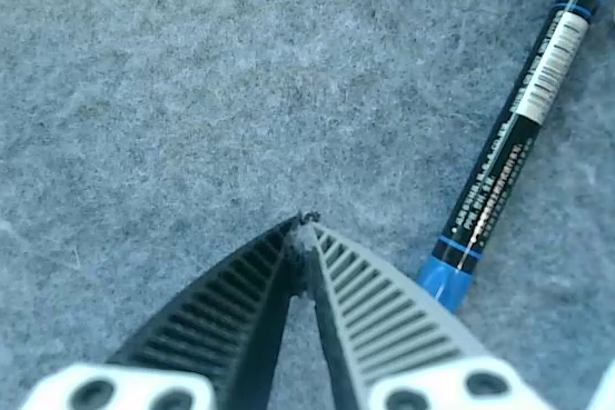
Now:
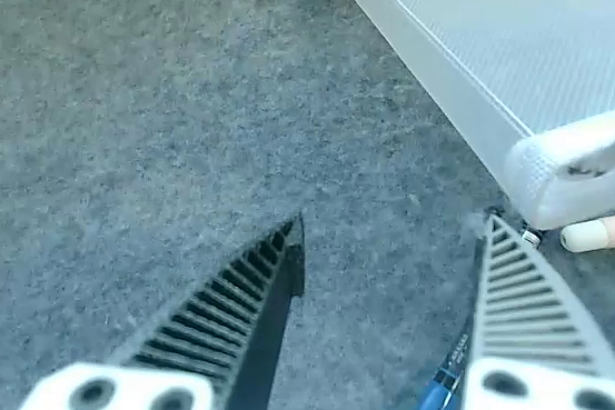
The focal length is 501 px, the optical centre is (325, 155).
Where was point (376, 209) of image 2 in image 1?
[335, 1]
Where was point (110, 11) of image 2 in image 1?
out of view
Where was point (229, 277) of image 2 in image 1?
on the gripper
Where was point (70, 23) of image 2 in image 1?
out of view
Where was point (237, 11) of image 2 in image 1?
out of view
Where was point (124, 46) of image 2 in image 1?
out of view
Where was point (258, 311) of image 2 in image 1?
on the gripper
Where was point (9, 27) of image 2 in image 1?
out of view
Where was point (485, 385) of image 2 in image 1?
on the gripper
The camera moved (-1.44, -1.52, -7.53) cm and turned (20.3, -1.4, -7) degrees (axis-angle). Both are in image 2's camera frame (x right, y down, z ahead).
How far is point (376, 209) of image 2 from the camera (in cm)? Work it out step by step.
Match in image 1: (335, 1)
Lens distortion: small
With the camera's turn undone = (335, 1) rotated by (-20.3, 1.4, 7) degrees = (354, 186)
Shift in y = 186 − 209 = -23 px
Pixels from centre = 186 − 155 = 31 px
Depth = (focal length × move down − pixels from centre × move ahead) ÷ shift = (501 × (-1.52) − 31 × (-7.53)) ÷ (-23) = (-761.52 − (-233.43)) ÷ (-23) = -528.09 ÷ (-23) = 23.0 cm
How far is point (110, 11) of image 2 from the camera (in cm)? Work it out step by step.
Match in image 1: out of view, so can't triangulate
Depth ≈ 31.6 cm
